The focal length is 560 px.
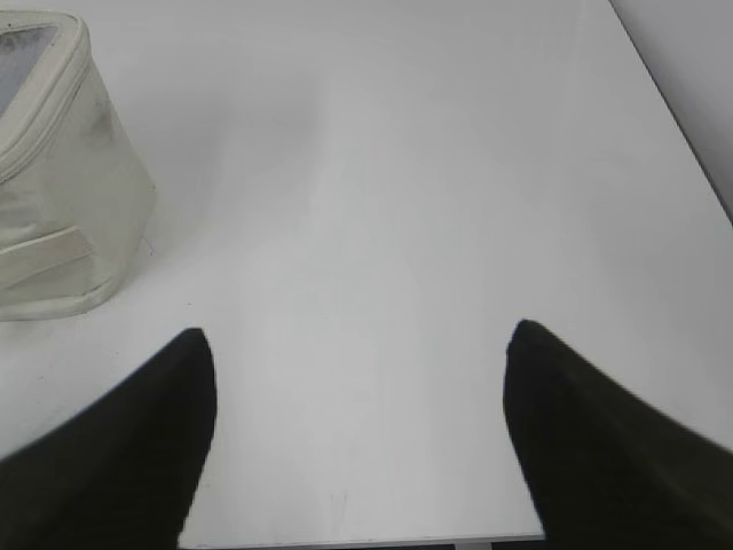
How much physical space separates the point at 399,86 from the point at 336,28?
0.111 meters

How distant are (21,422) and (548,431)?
1.124 ft

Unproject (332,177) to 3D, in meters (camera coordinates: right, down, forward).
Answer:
(-0.029, -0.062, 0.448)

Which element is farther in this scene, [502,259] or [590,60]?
[590,60]

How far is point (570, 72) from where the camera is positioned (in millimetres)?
519

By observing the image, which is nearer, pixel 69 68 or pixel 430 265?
pixel 69 68

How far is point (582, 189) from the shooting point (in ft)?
1.426

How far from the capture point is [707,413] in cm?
33.1

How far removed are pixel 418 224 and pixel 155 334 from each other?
0.198 m

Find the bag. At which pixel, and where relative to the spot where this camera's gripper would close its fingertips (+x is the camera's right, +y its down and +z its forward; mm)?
(57, 195), offset (-166, -57, 183)

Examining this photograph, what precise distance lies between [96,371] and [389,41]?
1.294 ft

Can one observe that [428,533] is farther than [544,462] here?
Yes

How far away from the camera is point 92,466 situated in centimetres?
7.1

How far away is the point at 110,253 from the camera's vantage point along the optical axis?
364mm

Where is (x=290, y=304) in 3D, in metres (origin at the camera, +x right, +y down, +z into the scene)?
(-0.053, 0.034, 0.380)

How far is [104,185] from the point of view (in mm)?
353

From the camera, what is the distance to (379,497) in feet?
1.007

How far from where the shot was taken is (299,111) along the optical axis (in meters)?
0.495
